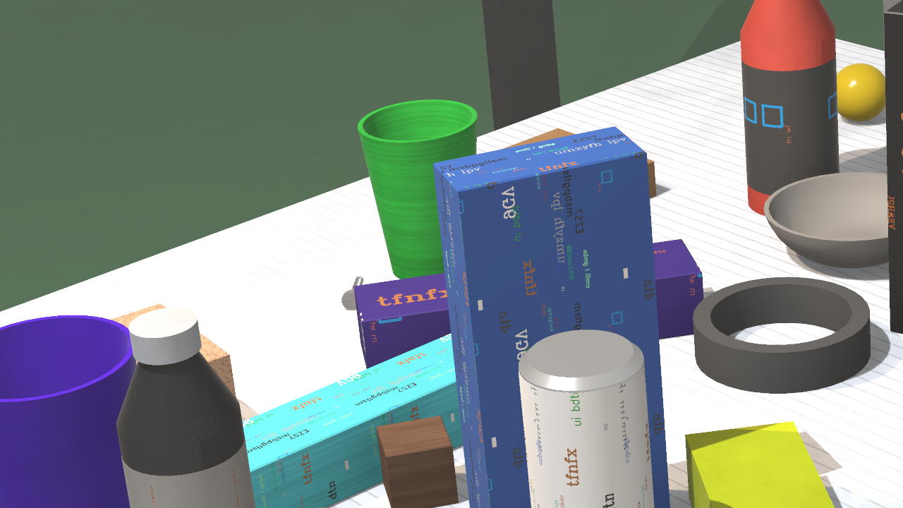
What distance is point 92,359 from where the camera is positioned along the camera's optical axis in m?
1.083

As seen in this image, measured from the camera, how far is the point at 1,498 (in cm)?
103.7

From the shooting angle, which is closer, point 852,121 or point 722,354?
point 722,354

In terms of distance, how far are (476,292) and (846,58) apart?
0.733 m

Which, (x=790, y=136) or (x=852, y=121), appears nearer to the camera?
(x=790, y=136)

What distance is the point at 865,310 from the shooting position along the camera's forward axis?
1.197 m

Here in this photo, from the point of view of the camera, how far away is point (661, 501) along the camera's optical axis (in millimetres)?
1053

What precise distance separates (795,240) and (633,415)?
0.388m

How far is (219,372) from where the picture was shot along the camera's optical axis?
116.2 cm

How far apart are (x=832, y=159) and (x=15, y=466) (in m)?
0.582

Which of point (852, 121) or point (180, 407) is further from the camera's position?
point (852, 121)

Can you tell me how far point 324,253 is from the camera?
140.0cm

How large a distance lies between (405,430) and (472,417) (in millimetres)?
85

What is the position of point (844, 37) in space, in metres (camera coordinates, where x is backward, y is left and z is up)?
(-3.587, -0.634, 0.350)

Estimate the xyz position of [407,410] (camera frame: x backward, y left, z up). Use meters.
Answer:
(-1.121, 0.022, -0.079)

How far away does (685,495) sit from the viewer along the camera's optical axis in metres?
1.083

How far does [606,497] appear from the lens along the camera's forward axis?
93.2 cm

